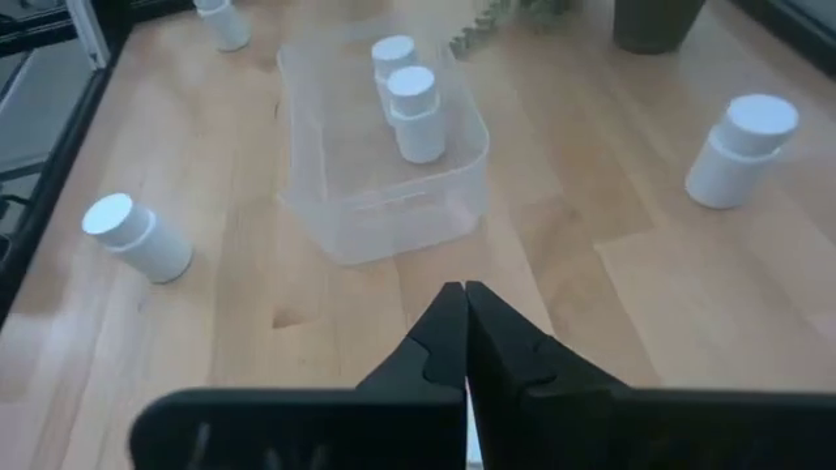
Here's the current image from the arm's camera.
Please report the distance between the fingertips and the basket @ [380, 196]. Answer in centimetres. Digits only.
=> 14.9
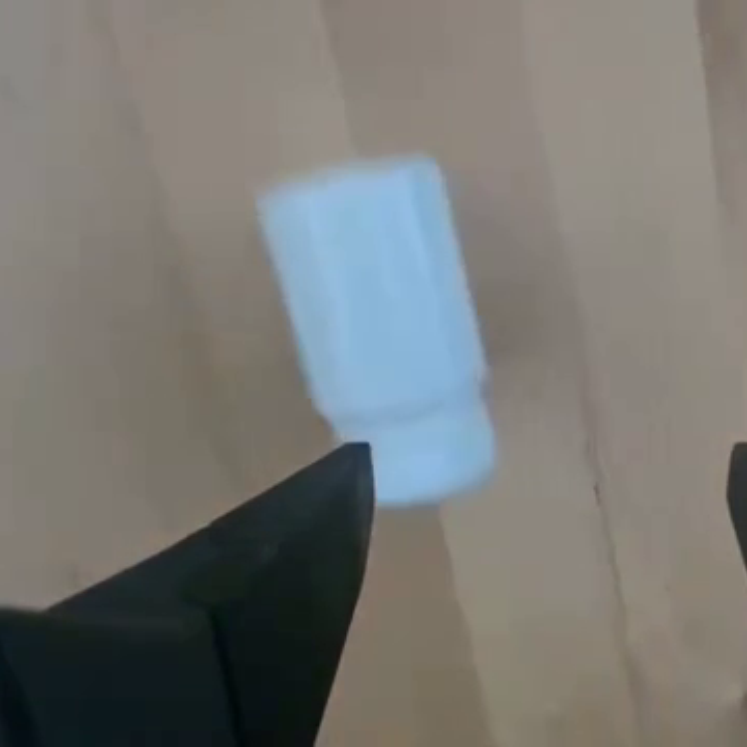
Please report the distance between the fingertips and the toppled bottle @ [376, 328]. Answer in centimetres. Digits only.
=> 6.3
